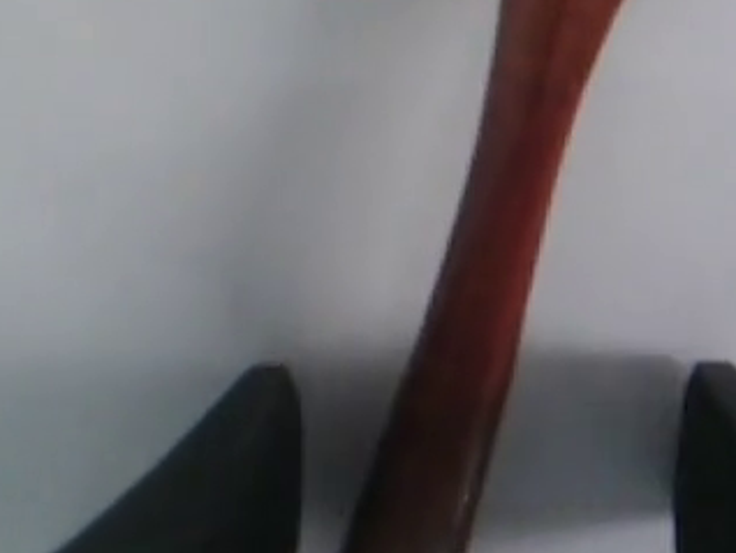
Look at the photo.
- Check whether the distance from the camera to the spot at pixel 443,547 is below 10 in.
= yes
- How far from the camera would you say the spot at pixel 572,466 is? Give it in inches.
= 5.1
- Which is nearer to us in this shot, the spot at pixel 572,105 or the spot at pixel 295,253?
= spot at pixel 572,105
